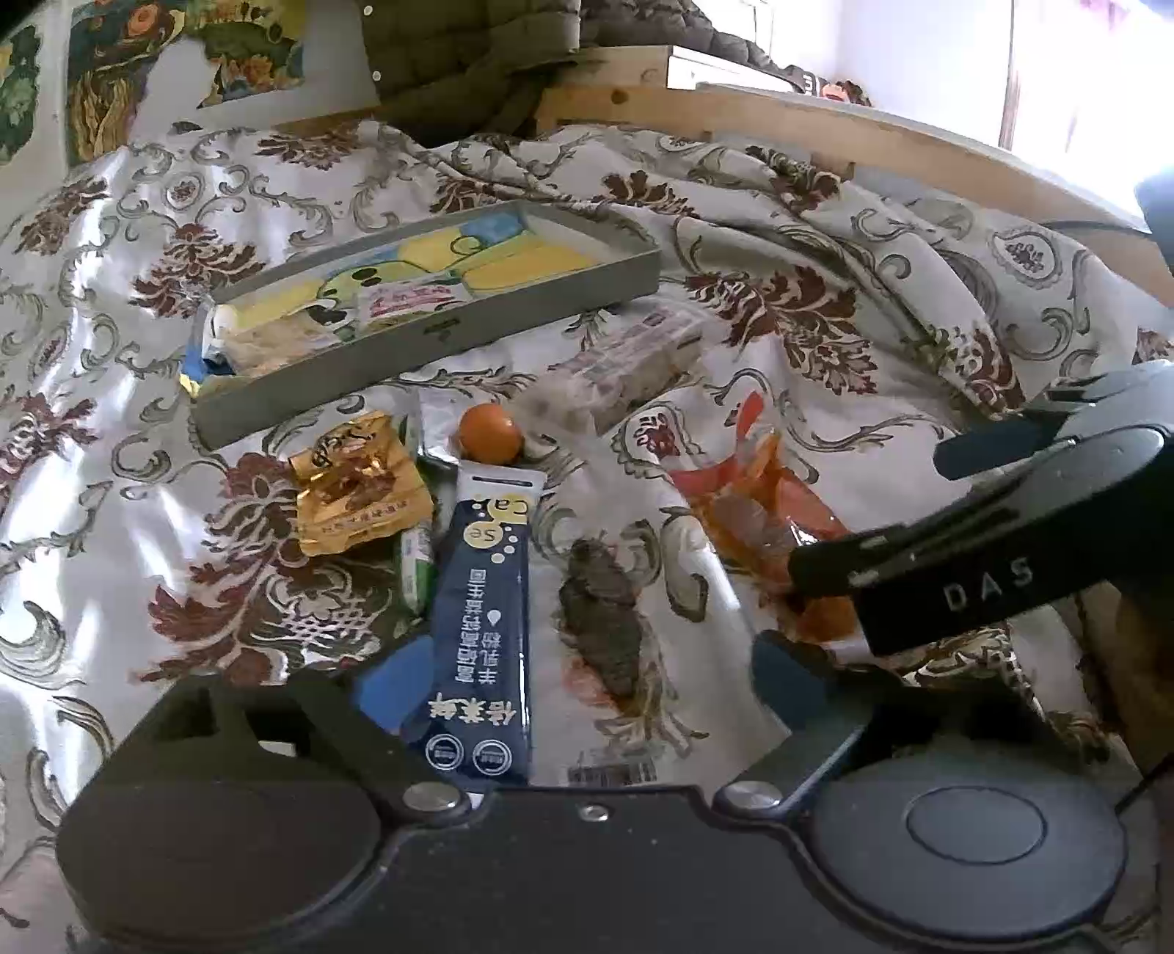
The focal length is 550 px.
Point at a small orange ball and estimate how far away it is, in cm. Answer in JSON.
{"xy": [490, 432], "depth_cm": 26.8}
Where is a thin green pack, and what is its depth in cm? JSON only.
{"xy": [417, 565], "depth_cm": 21.0}
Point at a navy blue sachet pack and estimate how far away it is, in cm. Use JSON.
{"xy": [483, 624], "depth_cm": 19.1}
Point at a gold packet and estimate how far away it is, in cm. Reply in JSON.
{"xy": [359, 492], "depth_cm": 23.8}
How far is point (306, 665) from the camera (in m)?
0.170
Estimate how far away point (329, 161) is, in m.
0.557
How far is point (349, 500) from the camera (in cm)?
23.3
